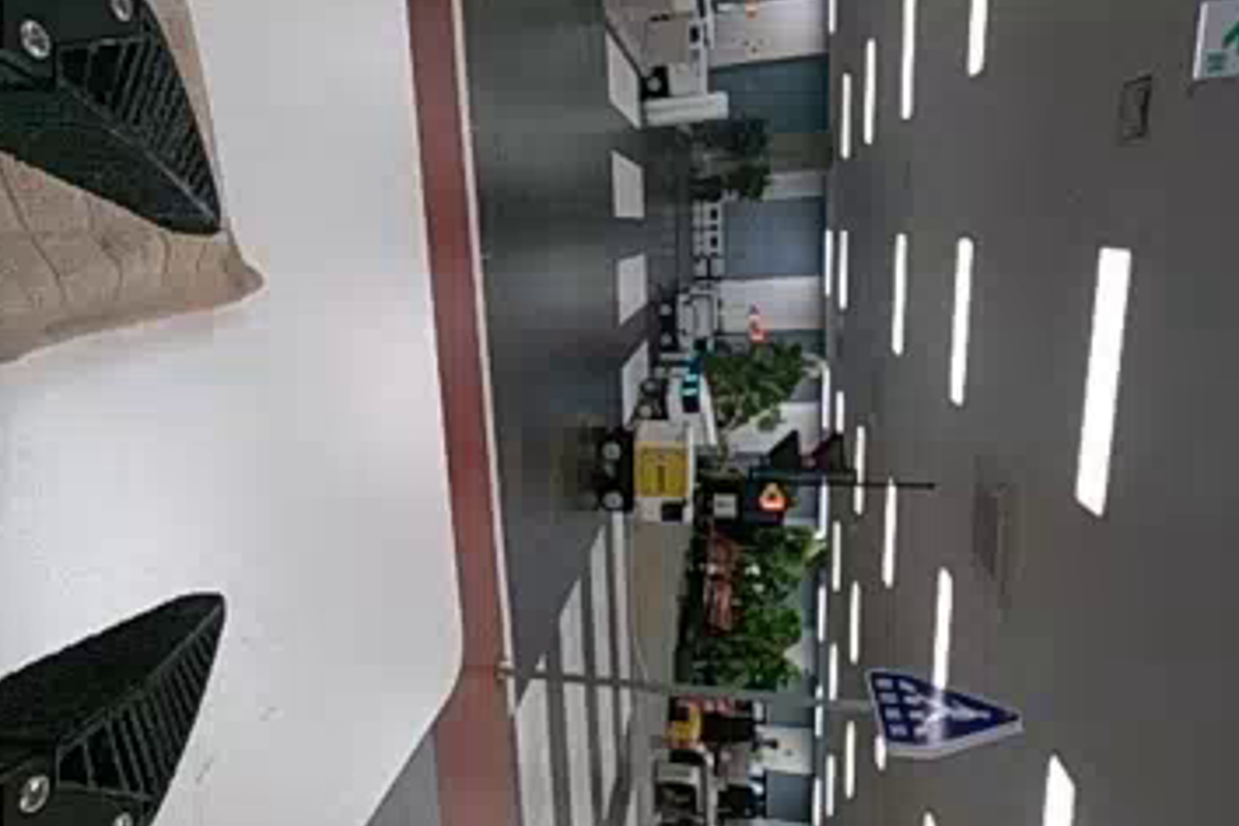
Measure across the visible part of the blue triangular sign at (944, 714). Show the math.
True size ≈ 52.5 cm
Opposite edges: (876, 714), (1020, 714)
Size in the image = 1020 − 876 = 144 px
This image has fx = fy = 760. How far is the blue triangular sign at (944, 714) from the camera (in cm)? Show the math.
Distance = focal length × true size ÷ size in the image = 760 × 52.5 ÷ 144 = 277.1 cm
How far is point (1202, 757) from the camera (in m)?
2.86
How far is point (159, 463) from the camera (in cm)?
33.3
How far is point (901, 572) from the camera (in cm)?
792.4
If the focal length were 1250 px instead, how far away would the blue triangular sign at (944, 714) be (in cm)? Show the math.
Distance = focal length × true size ÷ size in the image = 1250 × 52.5 ÷ 144 = 455.7 cm
